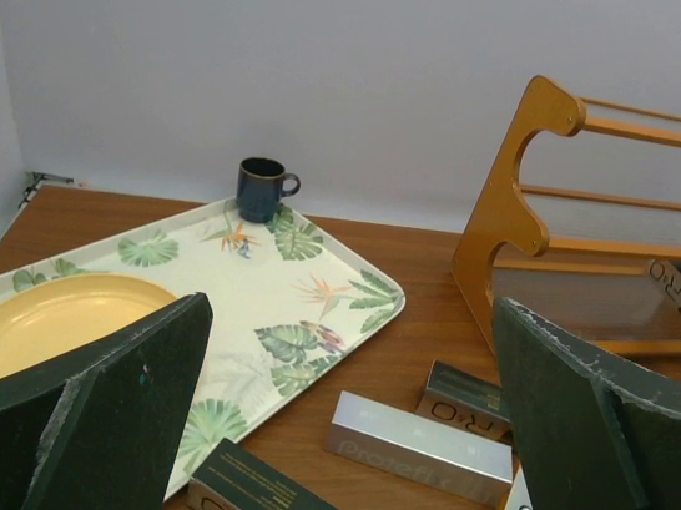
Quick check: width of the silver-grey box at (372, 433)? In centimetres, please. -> ~5.3 cm
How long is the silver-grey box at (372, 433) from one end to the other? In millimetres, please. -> ~165 mm
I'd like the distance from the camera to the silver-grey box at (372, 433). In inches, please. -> ~16.9 in
